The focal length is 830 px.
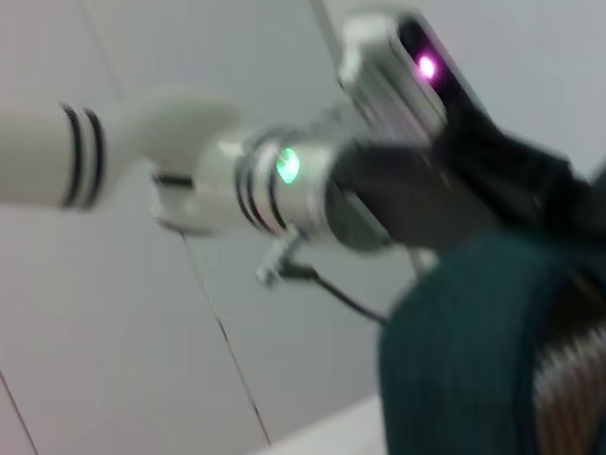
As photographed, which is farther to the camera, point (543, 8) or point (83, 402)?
point (83, 402)

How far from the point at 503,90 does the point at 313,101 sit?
0.552 meters

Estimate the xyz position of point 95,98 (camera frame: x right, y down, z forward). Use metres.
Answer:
(-0.339, -0.212, 1.392)

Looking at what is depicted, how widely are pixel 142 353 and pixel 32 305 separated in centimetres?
19.8

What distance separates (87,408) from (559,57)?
1038 millimetres

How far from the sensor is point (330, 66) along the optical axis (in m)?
1.396

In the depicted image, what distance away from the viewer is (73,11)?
1.371 m

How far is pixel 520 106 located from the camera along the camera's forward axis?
0.875 metres

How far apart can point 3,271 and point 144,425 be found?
1.164 feet

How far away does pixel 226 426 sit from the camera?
1.488 metres

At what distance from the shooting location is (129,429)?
1.476 meters

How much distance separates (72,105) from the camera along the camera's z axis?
139.1 centimetres

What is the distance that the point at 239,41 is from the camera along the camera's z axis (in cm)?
138.8

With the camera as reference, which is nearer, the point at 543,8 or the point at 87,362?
the point at 543,8

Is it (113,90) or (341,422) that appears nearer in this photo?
(341,422)

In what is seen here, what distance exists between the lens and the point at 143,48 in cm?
138.4

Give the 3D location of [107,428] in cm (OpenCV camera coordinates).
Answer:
(-33.6, 34.7, 147.3)

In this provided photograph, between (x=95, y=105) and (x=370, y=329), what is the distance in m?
0.604

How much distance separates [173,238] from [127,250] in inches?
3.15

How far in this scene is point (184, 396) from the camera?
4.844ft

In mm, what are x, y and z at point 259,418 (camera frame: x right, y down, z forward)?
(-78, 340, 1493)
